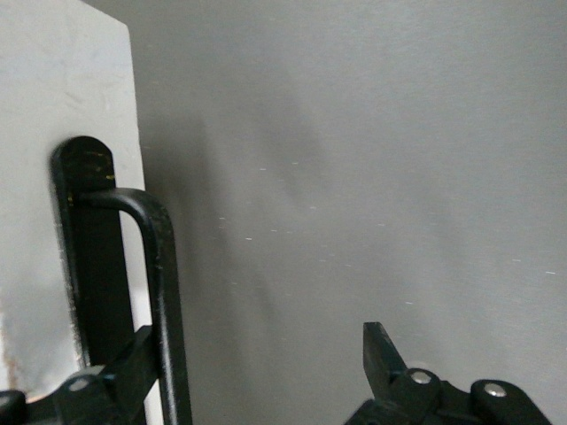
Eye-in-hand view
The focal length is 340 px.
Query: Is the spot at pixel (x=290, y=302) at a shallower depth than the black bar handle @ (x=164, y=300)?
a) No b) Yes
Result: a
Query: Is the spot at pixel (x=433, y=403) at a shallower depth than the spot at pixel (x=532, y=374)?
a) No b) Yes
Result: b
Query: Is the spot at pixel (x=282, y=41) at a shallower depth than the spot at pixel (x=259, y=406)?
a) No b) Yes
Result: b
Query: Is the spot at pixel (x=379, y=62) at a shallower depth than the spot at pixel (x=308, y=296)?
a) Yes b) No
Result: a
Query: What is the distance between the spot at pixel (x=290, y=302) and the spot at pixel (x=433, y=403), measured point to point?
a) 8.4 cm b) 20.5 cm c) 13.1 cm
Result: b
